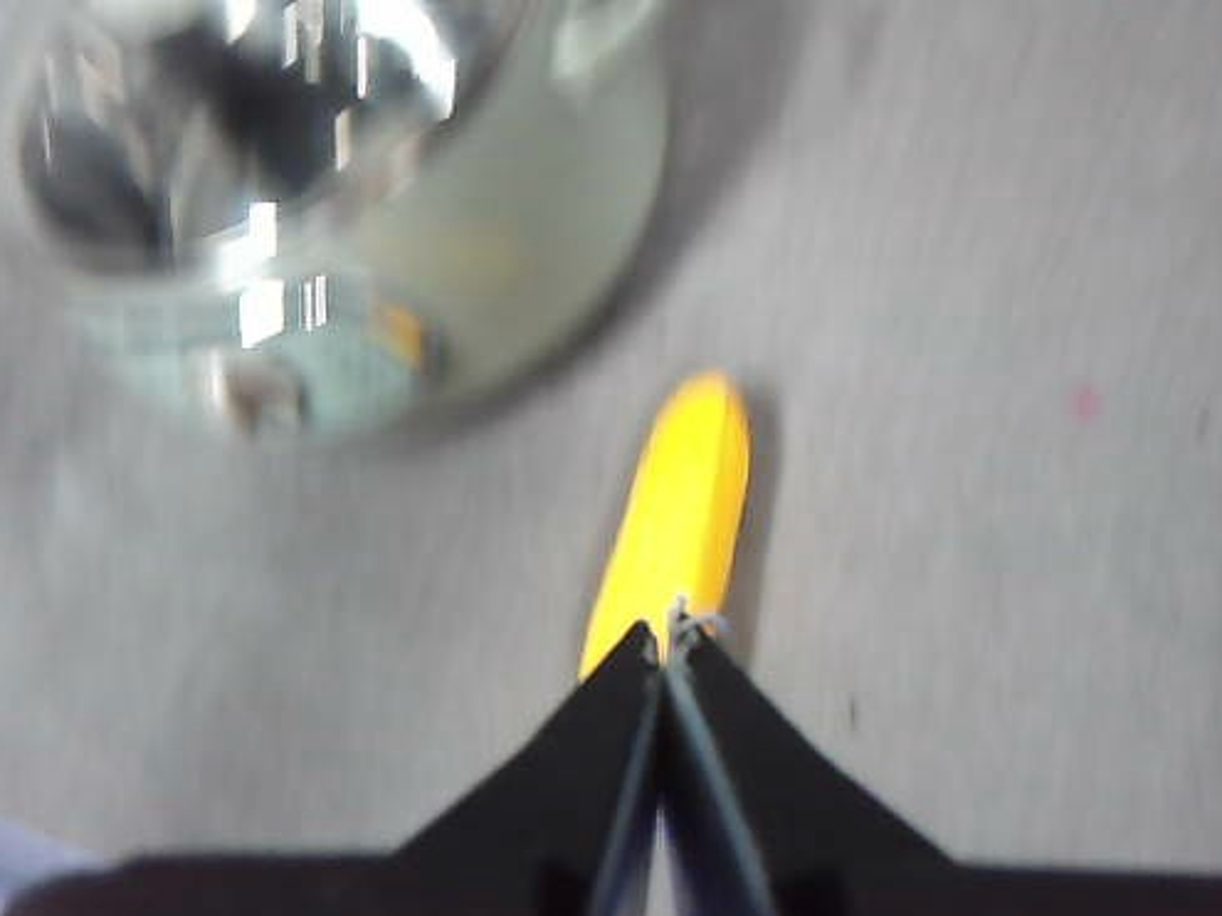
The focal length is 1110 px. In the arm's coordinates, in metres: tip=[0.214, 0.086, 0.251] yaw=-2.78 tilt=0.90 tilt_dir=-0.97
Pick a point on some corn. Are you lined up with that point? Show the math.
Corn: at (677, 512)
Spot straight below the gripper: (892, 882)
Gap right in the image: about -0.057 m
Gap up in the image: about 0.110 m
Image right, in the arm's axes = (cos(yaw), sin(yaw)) = (cos(-2.78), sin(-2.78)) = (-0.935, -0.354)
Image up, in the arm's axes = (-sin(yaw), cos(yaw)) = (0.354, -0.935)
Move = gap right * image right + gap up * image up = -0.057 * (-0.935, -0.354) + 0.110 * (0.354, -0.935) = (0.092, -0.083) m
Target = tip + move = (0.214, 0.086) + (0.092, -0.083) = (0.306, 0.003) m
Length of the move = sqrt(0.092^2 + (-0.083)^2) = 0.124 m
Lined up (within 0.02 m)? 0.124 >= 0.02, so no
